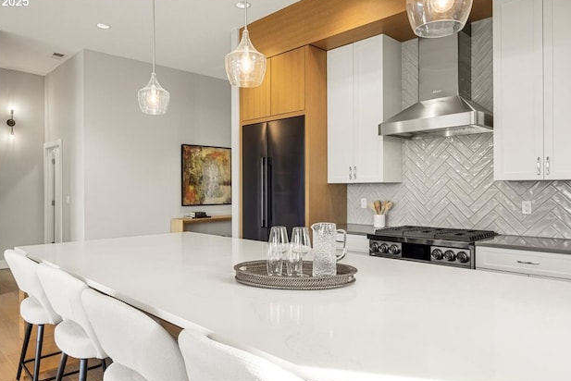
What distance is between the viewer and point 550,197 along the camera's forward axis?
3142 mm

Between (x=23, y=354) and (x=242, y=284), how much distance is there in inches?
65.3

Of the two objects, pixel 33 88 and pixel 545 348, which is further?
pixel 33 88

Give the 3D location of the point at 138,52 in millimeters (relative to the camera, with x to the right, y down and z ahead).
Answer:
(-1885, -1772, 5511)

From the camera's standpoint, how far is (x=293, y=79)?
4.10 m

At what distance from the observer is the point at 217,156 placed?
22.1 ft

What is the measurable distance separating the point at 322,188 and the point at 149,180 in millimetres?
2904

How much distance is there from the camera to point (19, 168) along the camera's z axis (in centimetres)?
658

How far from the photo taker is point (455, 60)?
3.45m

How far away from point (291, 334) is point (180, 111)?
569 centimetres

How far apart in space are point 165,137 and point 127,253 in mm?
4033

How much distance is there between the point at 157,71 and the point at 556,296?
572 cm

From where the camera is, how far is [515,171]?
300 centimetres

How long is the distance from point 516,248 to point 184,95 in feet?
16.4

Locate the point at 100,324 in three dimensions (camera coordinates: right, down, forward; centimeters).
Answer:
(-56, 41, 130)

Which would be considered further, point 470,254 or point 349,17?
point 349,17

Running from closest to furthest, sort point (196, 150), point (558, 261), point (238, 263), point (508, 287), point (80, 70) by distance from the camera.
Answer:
point (508, 287) → point (238, 263) → point (558, 261) → point (80, 70) → point (196, 150)

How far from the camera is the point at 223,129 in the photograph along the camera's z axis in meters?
6.85

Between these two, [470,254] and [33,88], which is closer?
[470,254]

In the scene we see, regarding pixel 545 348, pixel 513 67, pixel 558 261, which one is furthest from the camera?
pixel 513 67

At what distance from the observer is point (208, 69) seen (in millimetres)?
6306

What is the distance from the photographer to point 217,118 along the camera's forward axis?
22.2 ft

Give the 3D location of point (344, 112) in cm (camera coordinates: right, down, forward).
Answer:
(55, -73, 403)
